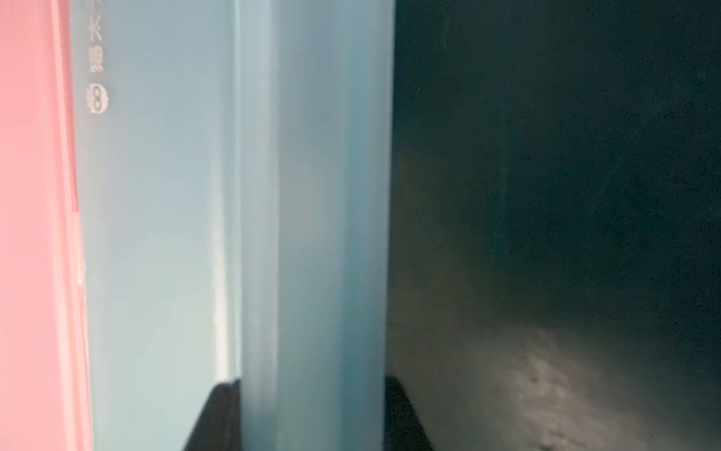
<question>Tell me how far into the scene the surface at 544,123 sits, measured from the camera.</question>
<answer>12.0 centimetres or so.</answer>
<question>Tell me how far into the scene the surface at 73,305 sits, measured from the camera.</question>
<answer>18.7 centimetres or so.</answer>
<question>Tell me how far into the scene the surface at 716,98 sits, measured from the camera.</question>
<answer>10.6 centimetres or so.</answer>
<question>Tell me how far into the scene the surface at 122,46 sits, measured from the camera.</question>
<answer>14.8 centimetres or so.</answer>
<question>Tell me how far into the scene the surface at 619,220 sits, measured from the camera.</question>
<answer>11.9 centimetres or so.</answer>
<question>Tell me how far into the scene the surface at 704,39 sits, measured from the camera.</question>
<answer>10.4 centimetres or so.</answer>
